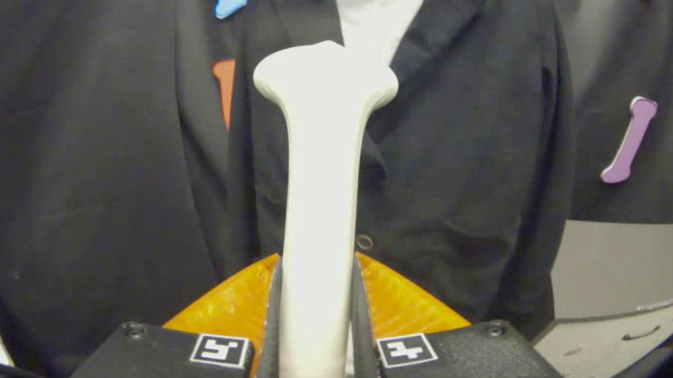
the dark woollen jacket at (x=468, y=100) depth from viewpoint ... 28.1 cm
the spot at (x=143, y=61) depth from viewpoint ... 71.3 cm
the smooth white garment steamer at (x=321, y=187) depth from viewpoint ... 13.6 cm
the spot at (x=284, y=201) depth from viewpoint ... 40.4 cm
